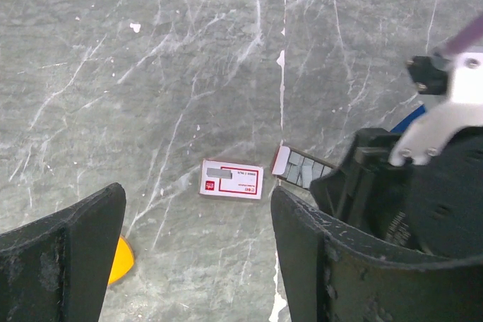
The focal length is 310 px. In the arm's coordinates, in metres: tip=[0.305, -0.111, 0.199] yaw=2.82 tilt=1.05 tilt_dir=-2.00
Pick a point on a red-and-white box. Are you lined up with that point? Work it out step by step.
Red-and-white box: at (229, 180)
Spot straight below the gripper: (170, 196)
Offset right in the picture ≈ 0.063 m
Offset up in the picture ≈ 0.018 m
Picture right, in the arm's axes = (cos(yaw), sin(yaw)) = (cos(2.82), sin(2.82)) = (-0.949, 0.316)
Picture up, in the arm's axes = (-sin(yaw), cos(yaw)) = (-0.316, -0.949)
Move = offset right · picture right + offset up · picture up = 0.063 · (-0.949, 0.316) + 0.018 · (-0.316, -0.949) = (-0.065, 0.003) m
Goal = tip + move = (0.305, -0.111) + (-0.065, 0.003) = (0.240, -0.108) m
Length of the move = √((-0.065)² + 0.003²) = 0.065 m
Lined up (within 0.02 m)? 0.065 ≥ 0.02, so no
